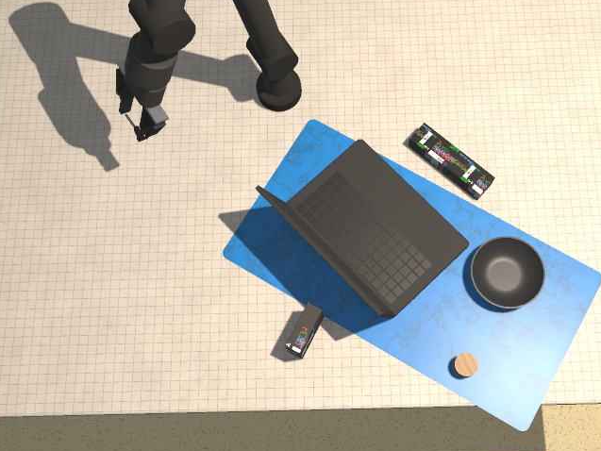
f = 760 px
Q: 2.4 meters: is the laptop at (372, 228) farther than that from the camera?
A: nope
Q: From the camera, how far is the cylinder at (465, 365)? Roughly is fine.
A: 1.4 meters.
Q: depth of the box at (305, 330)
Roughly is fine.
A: It's roughly 1.3 meters from the lens.
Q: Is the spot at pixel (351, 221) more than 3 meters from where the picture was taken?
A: nope
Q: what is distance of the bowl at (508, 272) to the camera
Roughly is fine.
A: I'd say 1.4 meters.
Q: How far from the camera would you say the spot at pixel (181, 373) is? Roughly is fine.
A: The camera is 1.4 meters from the spot at pixel (181, 373).
